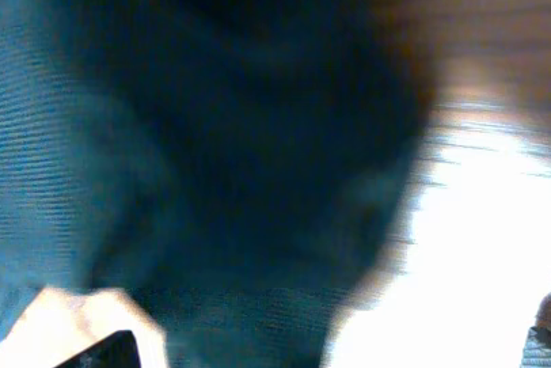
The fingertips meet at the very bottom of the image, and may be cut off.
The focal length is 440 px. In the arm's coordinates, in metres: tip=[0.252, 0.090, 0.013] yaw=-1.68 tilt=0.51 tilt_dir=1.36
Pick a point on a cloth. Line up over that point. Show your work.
Cloth: at (263, 342)
Going straight down, the gripper lands at: (326, 366)
Gap right in the picture ≈ -0.006 m
Gap up in the picture ≈ 0.013 m
Picture right, in the arm's axes = (cos(yaw), sin(yaw)) = (cos(-1.68), sin(-1.68)) = (-0.109, -0.994)
Picture up, in the arm's axes = (-sin(yaw), cos(yaw)) = (0.994, -0.109)
Move = gap right × picture right + gap up × picture up = -0.006 × (-0.109, -0.994) + 0.013 × (0.994, -0.109) = (0.014, 0.005) m
Goal = tip + move = (0.252, 0.090) + (0.014, 0.005) = (0.266, 0.095) m
Length of the move = √(0.014² + 0.005²) = 0.015 m
Lined up before moving (within 0.02 m)? 0.015 < 0.02, so yes
